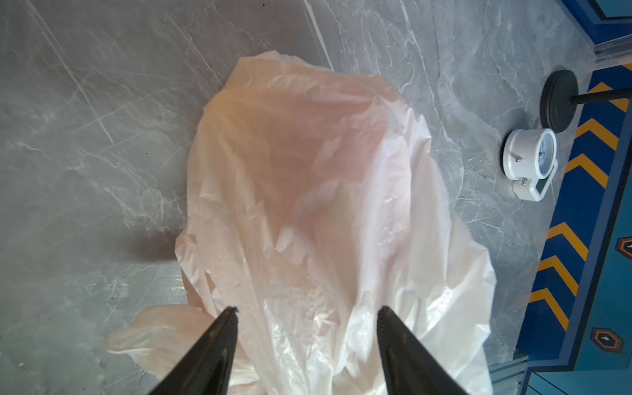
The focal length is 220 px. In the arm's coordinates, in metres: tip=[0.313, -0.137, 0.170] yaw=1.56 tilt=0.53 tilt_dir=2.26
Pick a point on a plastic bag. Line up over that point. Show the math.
Plastic bag: pixel (391, 247)
Going straight down, the gripper lands at: (291, 298)
Gap right in the picture ≈ 0.053 m
Gap up in the picture ≈ 0.021 m
Picture right, in the arm's axes = (cos(yaw), sin(yaw)) = (cos(1.56), sin(1.56)) = (0.011, 1.000)
Picture up, in the arm's axes = (-sin(yaw), cos(yaw)) = (-1.000, 0.011)
Move = gap right × picture right + gap up × picture up = 0.053 × (0.011, 1.000) + 0.021 × (-1.000, 0.011) = (-0.020, 0.053) m
Goal = tip + move = (0.313, -0.137) + (-0.020, 0.053) = (0.293, -0.084) m
Distance to move = √((-0.020)² + 0.053²) = 0.057 m
Lined up already (within 0.02 m)? 0.057 ≥ 0.02, so no
